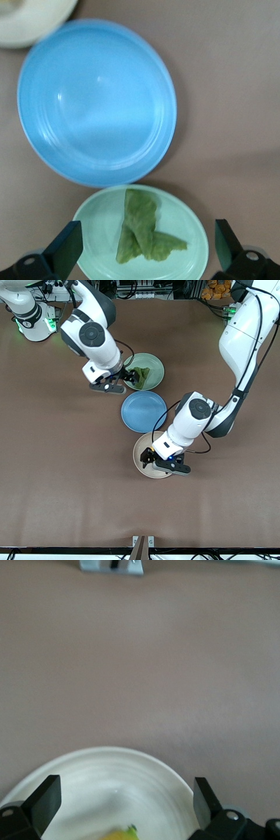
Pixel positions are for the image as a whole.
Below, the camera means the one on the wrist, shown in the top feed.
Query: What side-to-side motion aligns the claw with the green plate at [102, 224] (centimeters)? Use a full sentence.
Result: The sideways correction needed to align the end effector with the green plate at [102, 224] is 7.9 cm left.
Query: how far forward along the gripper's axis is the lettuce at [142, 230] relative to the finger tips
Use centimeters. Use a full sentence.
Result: Counting only the direction the gripper points, the lettuce at [142, 230] is ahead of the jaw tips by 12.7 cm.
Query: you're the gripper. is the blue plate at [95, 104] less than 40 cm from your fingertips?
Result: Yes.
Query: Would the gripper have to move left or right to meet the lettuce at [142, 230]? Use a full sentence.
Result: In the photo, the lettuce at [142, 230] is found to the left of the gripper.
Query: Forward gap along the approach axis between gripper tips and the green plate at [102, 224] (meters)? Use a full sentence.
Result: In the gripper's forward direction, the gap from the tips to the green plate at [102, 224] measures 0.159 m.
